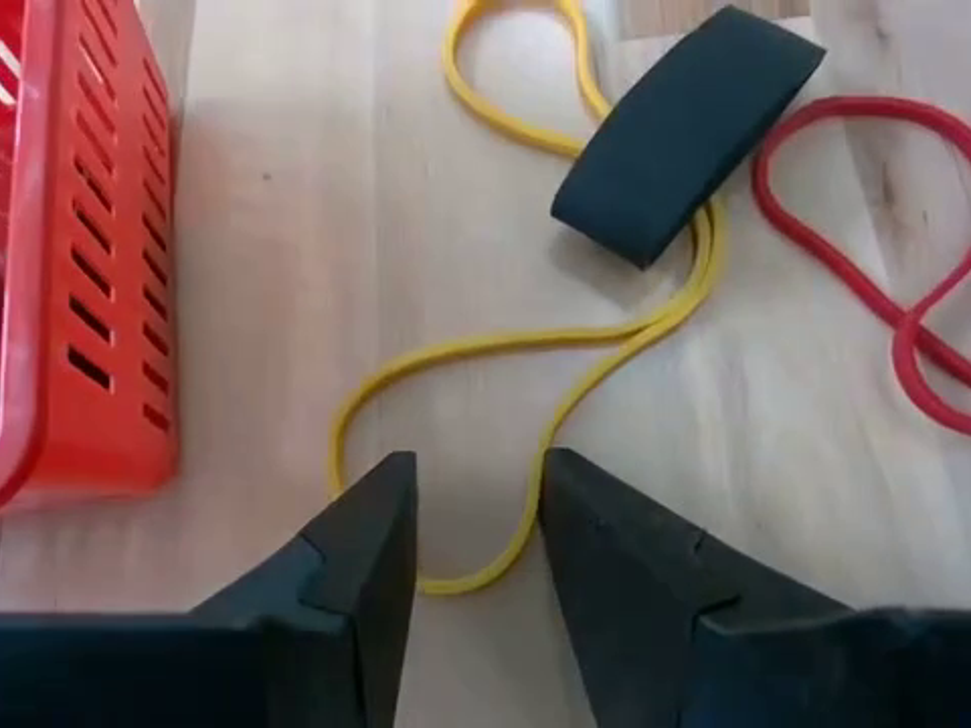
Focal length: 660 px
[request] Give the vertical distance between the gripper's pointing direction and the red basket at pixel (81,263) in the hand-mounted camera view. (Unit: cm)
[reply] 3.9 centimeters up in the wrist view.
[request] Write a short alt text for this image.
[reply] Robot gripper above yellow and red cords on a wooden surface beside a red basket.
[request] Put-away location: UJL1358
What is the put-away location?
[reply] The put-away location is UJL1358.
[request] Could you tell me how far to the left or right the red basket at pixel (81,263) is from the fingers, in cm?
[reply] Just about 5.5 centimeters left.
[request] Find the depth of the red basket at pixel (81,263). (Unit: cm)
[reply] Its depth is about 8.5 centimeters.
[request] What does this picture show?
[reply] A dark two-fingered gripper is held over a pale wooden surface with a yellow cord running through a black band, a red cord to the right and a red slotted plastic basket to the left.
